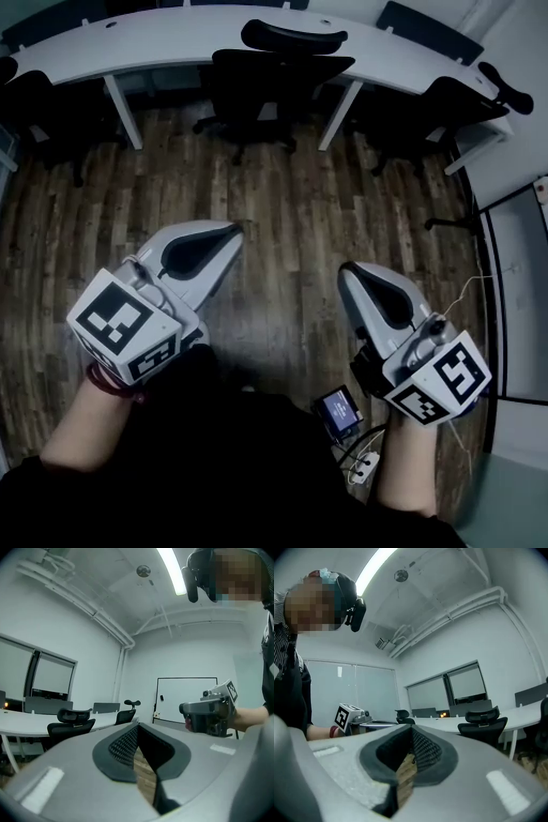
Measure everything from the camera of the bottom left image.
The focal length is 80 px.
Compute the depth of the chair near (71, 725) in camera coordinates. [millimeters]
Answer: 579
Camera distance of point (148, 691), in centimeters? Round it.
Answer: 208
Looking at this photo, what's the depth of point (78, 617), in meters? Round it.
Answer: 1.19
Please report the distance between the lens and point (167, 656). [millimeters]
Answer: 2000
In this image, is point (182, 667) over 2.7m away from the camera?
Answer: No
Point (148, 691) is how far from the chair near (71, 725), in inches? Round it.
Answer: 69
